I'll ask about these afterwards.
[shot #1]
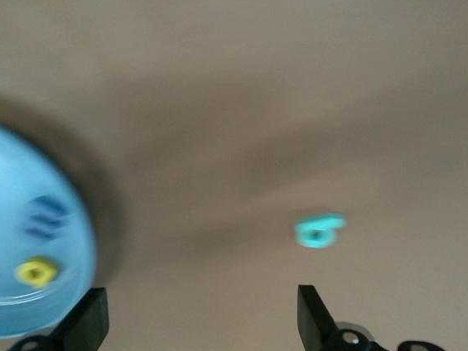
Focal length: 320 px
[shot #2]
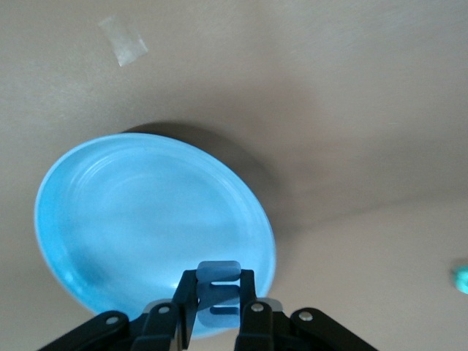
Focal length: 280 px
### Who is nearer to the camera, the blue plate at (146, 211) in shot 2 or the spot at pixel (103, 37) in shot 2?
That would be the spot at pixel (103, 37) in shot 2.

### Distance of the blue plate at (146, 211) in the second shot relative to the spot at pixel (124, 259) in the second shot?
About 5.9 cm, straight-line.

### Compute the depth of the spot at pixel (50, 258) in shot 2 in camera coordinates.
The depth is 24.0 cm.

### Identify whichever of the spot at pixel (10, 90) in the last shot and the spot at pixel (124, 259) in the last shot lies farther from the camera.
My answer is the spot at pixel (124, 259) in the last shot.

